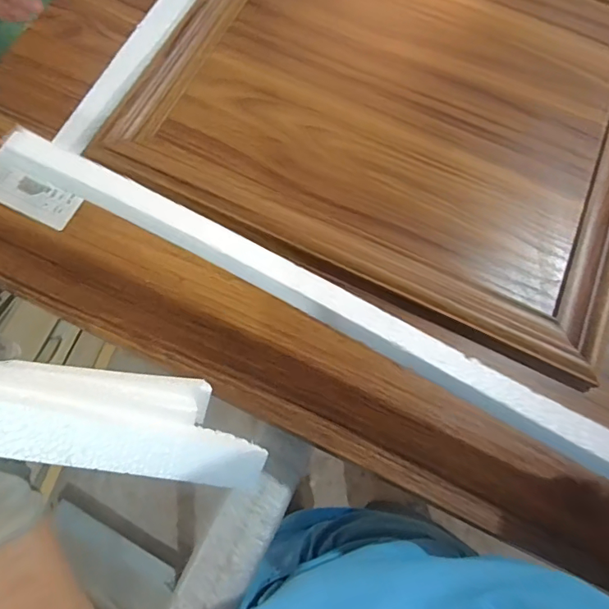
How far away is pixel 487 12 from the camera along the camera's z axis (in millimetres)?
585

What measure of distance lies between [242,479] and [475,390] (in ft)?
0.59

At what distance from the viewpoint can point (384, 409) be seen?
0.41m

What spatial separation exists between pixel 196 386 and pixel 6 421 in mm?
122

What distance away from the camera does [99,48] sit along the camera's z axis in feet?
1.62

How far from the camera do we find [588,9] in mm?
617

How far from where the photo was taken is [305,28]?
1.784 ft

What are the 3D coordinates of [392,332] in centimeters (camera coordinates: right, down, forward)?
(6.5, 2.1, 35.8)

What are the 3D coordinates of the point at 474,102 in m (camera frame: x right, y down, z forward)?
(0.189, -0.229, 0.541)

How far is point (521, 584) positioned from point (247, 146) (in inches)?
16.84

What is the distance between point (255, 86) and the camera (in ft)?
1.64

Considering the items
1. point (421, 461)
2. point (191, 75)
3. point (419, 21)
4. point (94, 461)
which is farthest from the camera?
point (419, 21)

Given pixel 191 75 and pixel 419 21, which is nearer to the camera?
pixel 191 75

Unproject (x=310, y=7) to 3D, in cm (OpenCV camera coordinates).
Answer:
(0.4, -35.7, 55.5)

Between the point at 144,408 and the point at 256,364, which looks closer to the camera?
the point at 144,408

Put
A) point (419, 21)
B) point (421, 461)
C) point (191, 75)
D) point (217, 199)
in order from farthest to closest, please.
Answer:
point (419, 21) → point (191, 75) → point (217, 199) → point (421, 461)

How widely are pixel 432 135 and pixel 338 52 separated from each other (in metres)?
0.15

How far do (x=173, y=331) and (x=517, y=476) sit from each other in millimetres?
319

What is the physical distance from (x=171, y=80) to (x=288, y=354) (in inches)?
12.63

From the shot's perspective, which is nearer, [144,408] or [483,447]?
[144,408]

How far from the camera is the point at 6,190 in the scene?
1.412 ft

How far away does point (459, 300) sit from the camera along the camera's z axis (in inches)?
17.71

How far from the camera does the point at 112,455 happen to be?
0.893 ft
